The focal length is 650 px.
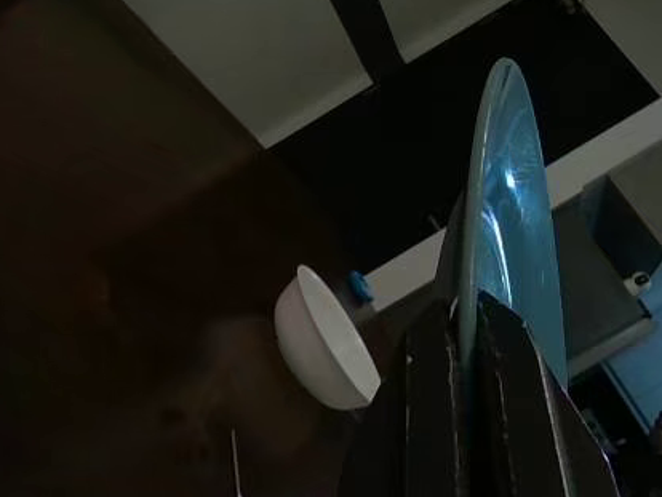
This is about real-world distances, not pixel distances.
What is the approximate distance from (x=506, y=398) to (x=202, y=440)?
31.1 centimetres

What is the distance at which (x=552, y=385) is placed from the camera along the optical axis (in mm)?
81

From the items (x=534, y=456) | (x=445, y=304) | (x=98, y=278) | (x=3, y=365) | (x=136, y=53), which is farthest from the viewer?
(x=136, y=53)

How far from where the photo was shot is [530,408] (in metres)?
0.076

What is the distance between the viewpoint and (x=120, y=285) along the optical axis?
37.6 centimetres

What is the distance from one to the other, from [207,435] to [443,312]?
30.4 centimetres

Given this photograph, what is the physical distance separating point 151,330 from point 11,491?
162mm

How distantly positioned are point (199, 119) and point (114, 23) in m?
0.152

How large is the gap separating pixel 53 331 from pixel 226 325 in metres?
0.207

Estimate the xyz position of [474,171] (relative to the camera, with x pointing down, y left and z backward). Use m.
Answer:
(-0.014, -0.027, -0.115)

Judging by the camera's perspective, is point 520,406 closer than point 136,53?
Yes

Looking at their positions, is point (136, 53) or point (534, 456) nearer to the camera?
point (534, 456)

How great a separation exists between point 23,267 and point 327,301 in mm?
397

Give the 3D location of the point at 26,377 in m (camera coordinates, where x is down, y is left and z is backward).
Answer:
(0.050, 0.117, -0.258)

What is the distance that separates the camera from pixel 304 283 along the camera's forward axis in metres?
0.627

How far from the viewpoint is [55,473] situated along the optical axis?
24.4 cm

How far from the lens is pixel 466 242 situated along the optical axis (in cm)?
10.4

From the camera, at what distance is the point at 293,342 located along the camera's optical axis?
54.9 centimetres

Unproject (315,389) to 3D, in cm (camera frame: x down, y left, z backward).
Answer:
(12.2, 1.2, -56.4)

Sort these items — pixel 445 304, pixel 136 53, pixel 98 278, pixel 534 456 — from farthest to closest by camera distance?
pixel 136 53 > pixel 98 278 > pixel 445 304 > pixel 534 456

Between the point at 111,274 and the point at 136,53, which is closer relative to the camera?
the point at 111,274

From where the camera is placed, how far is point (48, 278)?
31.0 cm

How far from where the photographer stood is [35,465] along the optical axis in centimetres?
23.8
